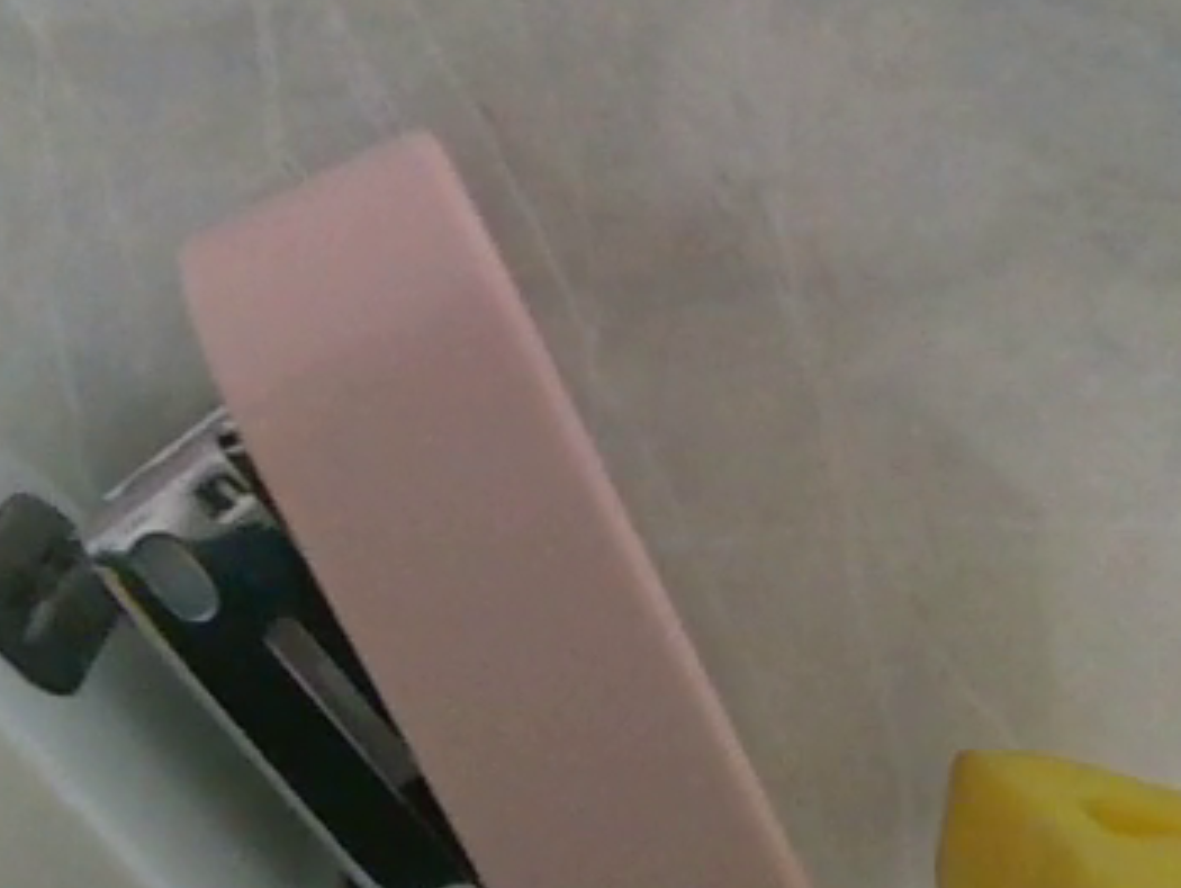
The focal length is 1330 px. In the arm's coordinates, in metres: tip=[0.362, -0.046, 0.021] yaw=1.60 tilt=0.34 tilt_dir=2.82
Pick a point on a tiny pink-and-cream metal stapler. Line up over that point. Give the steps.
Tiny pink-and-cream metal stapler: pixel (322, 754)
Spot straight below the gripper: (535, 823)
Error right in the picture ≈ -0.014 m
Error up in the picture ≈ 0.015 m
Picture right, in the arm's axes = (cos(yaw), sin(yaw)) = (cos(1.60), sin(1.60)) = (-0.029, 1.000)
Picture up, in the arm's axes = (-sin(yaw), cos(yaw)) = (-1.000, -0.029)
Move = error right × picture right + error up × picture up = -0.014 × (-0.029, 1.000) + 0.015 × (-1.000, -0.029) = (-0.015, -0.014) m
New position = tip + move = (0.362, -0.046) + (-0.015, -0.014) = (0.347, -0.060) m
Distance to move = √((-0.015)² + (-0.014)²) = 0.021 m
Lined up before the move (within 0.02 m)? 0.021 ≥ 0.02, so no
